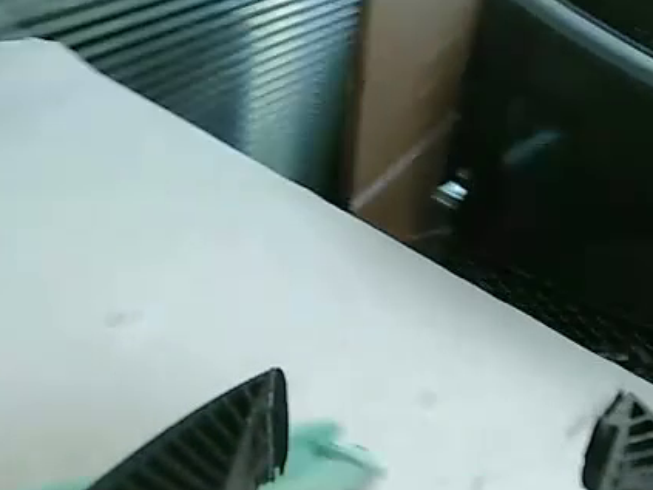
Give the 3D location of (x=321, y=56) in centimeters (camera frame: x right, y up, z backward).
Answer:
(-0.7, 30.2, -113.6)

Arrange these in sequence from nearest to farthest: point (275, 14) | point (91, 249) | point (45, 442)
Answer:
point (45, 442)
point (91, 249)
point (275, 14)

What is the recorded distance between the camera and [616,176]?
1.854ft

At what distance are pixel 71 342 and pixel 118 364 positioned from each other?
35 millimetres

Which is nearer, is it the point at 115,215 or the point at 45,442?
the point at 45,442

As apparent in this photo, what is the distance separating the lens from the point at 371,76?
1112 mm

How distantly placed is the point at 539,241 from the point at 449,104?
0.788 metres

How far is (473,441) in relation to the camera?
43.5cm

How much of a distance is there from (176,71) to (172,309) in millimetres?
526

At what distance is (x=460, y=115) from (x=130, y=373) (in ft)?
3.621

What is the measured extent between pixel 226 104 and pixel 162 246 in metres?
0.541

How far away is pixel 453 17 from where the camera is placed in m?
1.227

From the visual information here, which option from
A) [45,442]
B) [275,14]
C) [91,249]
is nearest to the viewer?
[45,442]

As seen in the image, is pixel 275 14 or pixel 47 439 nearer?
pixel 47 439

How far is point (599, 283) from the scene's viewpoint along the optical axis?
642 millimetres

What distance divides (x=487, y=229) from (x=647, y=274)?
0.158m

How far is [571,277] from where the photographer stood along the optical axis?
0.662 m

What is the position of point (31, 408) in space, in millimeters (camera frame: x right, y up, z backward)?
(-175, -97, -411)

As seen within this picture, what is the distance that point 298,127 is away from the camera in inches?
46.80

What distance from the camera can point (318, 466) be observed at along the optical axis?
0.409 m

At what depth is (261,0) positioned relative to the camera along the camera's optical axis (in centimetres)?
97.7

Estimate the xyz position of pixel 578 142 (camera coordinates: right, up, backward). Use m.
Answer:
(0.203, 0.082, -0.567)

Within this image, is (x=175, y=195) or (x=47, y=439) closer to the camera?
(x=47, y=439)
